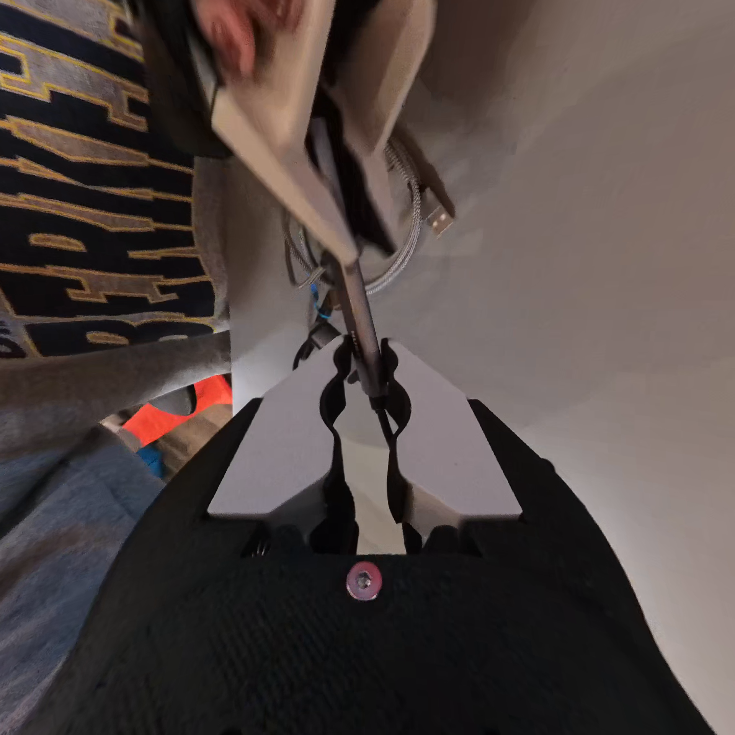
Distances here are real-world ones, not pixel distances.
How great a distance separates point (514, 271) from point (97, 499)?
402 mm

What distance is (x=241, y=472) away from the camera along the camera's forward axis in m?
0.073

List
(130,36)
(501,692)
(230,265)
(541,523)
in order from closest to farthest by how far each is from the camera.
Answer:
(501,692)
(541,523)
(130,36)
(230,265)

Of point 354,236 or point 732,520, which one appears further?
point 732,520

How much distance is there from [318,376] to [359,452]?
0.682 ft

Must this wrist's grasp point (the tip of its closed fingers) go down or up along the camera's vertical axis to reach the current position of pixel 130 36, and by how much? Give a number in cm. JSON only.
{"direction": "up", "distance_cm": 19.9}

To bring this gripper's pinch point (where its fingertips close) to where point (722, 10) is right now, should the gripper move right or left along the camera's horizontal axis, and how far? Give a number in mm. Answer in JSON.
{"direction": "right", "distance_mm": 135}

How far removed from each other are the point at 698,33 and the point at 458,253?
0.391 ft

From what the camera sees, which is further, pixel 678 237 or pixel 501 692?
pixel 678 237

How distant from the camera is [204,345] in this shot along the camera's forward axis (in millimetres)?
351

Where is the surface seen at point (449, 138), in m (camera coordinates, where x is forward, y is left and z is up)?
(0.175, -0.047, 0.130)

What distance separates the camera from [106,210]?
0.225 meters

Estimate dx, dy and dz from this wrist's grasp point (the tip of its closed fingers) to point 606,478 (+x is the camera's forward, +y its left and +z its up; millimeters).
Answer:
(42, -152, -84)

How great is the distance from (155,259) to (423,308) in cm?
22.7

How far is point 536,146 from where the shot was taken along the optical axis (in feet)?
0.517

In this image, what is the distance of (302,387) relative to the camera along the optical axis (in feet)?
0.329

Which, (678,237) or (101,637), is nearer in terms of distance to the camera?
(101,637)

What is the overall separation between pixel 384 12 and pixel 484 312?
0.144 m

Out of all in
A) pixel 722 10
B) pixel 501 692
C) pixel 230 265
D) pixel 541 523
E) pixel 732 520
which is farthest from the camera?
pixel 230 265

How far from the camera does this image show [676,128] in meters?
0.133

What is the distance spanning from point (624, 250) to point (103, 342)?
0.368 meters

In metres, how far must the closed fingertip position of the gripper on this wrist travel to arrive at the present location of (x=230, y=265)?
0.214

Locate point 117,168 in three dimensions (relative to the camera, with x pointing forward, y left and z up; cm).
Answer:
(21.9, 17.8, 14.1)

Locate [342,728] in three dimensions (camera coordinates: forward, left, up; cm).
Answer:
(3.7, 0.3, -4.3)

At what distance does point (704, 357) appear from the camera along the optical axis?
6.04 inches

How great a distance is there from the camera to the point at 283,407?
0.304 feet

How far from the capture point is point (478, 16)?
0.151 metres
